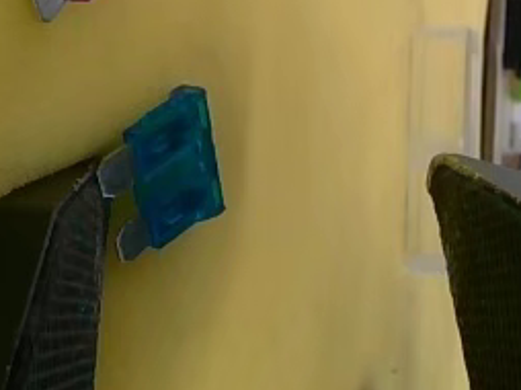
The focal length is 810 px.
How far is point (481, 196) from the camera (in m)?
0.083
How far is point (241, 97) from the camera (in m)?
0.135
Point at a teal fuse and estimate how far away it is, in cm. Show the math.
Pixel: (165, 161)
Edge pixels: (146, 113), (179, 234)
Span in pixels = √((179 - 146)² + (234 - 113)²) = 125 px
True span ≈ 1.6 cm
Distance from the camera = focal length × true span / span in pixels = 810 × 1.6 / 125 = 10.4 cm
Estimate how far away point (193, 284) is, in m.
0.120
